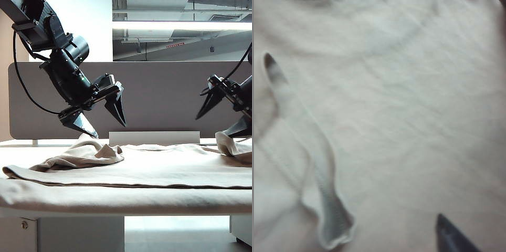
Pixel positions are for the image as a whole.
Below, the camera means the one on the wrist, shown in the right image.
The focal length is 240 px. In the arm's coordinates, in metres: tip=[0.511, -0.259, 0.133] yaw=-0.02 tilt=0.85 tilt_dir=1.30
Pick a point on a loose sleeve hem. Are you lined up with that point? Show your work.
Loose sleeve hem: pixel (294, 136)
Where the gripper would land, going straight down: (315, 213)
Offset right in the picture: about -0.020 m
Offset up in the picture: about 0.053 m
Picture right, in the arm's axes = (cos(yaw), sin(yaw)) = (cos(-0.02), sin(-0.02)) = (1.000, -0.020)
Picture up, in the arm's axes = (-sin(yaw), cos(yaw)) = (0.020, 1.000)
Move = offset right * picture right + offset up * picture up = -0.020 * (1.000, -0.020) + 0.053 * (0.020, 1.000) = (-0.019, 0.053) m
Target = tip + move = (0.511, -0.259) + (-0.019, 0.053) = (0.492, -0.206) m
Length of the move = sqrt((-0.019)^2 + 0.053^2) = 0.056 m
Lined up (within 0.02 m)? 0.056 >= 0.02, so no
